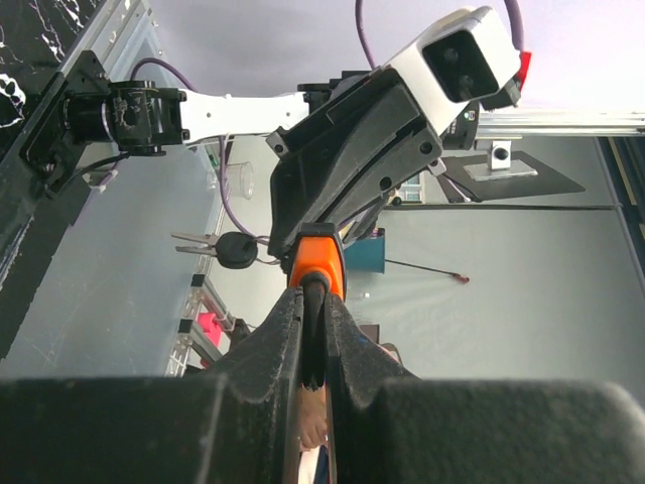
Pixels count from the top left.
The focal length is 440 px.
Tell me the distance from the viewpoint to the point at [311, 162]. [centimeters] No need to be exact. around 27 cm
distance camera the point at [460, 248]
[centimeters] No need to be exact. around 316 cm
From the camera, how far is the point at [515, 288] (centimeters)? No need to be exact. around 301 cm
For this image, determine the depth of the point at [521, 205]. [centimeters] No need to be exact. around 332 cm
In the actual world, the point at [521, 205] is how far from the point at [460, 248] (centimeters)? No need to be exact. around 64 cm
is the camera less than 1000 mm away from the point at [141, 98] yes
